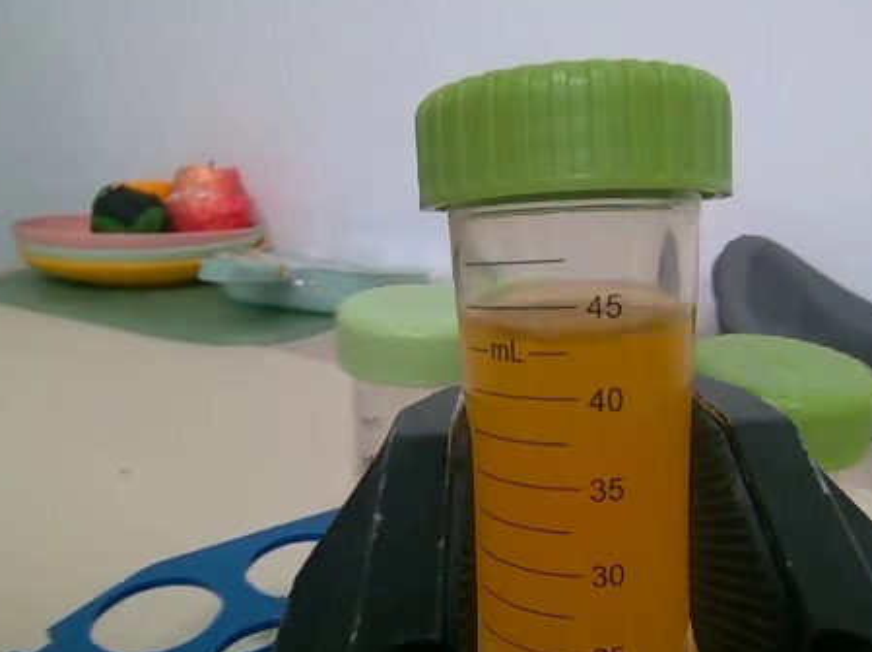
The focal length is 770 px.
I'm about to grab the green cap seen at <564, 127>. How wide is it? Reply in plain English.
Around 0.011 metres, I'd say.

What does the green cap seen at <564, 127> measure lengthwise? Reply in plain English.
I make the green cap seen at <564, 127> about 0.031 metres.

